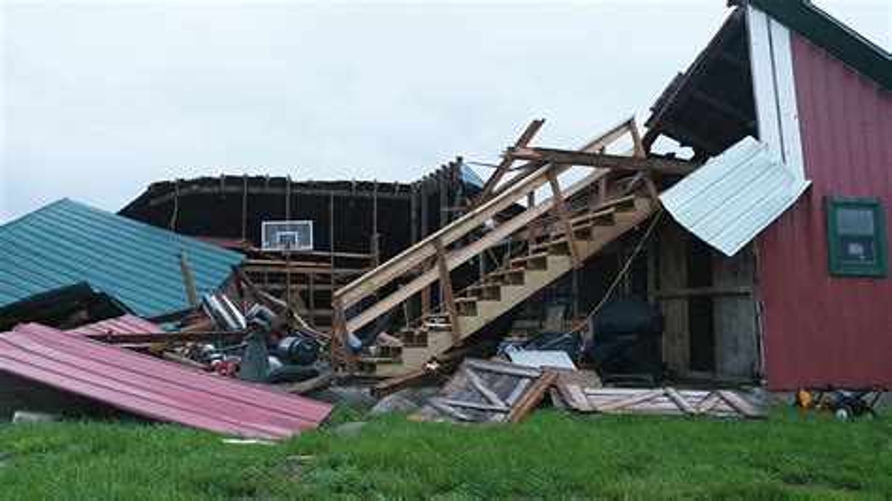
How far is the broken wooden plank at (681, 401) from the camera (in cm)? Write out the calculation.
Edges: (665, 388), (694, 414)
Actual size ~ 41.5 cm
Apparent size = sqrt((694 - 665)**2 + (414 - 388)**2) = 39 px
Focal length ~ 780 px
Depth = focal length * actual size / apparent size = 780 * 41.5 / 39 = 830.0 cm
